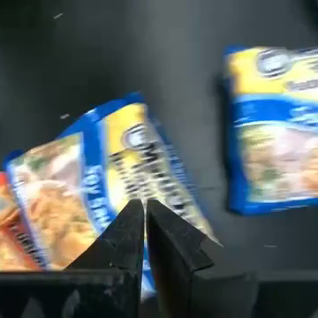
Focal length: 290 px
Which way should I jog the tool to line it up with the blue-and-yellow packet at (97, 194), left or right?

left

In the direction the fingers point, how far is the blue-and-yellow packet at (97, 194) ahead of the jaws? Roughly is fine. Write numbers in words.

eighty millimetres

